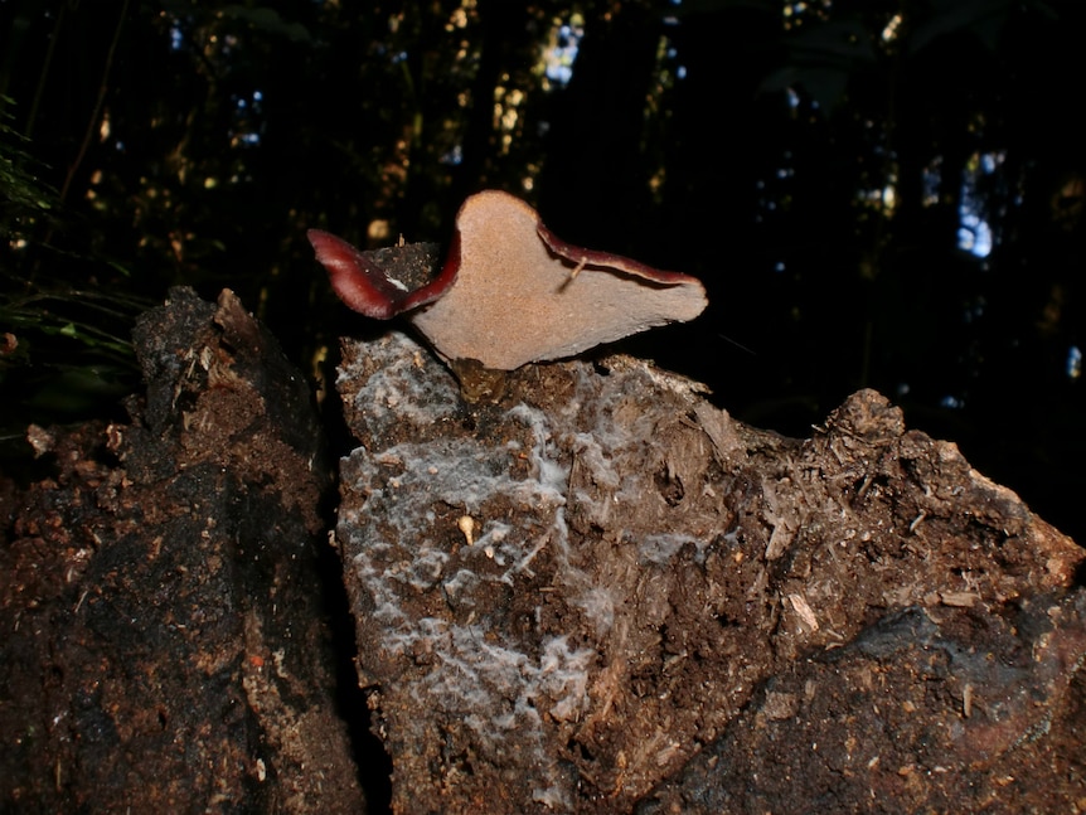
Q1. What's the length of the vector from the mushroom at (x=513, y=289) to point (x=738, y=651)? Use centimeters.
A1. 9.4

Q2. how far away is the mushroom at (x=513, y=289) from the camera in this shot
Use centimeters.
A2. 17.8

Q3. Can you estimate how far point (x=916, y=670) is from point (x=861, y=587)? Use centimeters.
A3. 2.0

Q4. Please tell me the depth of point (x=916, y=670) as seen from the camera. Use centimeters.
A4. 18.1

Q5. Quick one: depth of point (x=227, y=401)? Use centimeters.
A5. 20.9

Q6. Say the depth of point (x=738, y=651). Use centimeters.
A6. 18.9

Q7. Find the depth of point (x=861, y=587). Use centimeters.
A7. 19.2

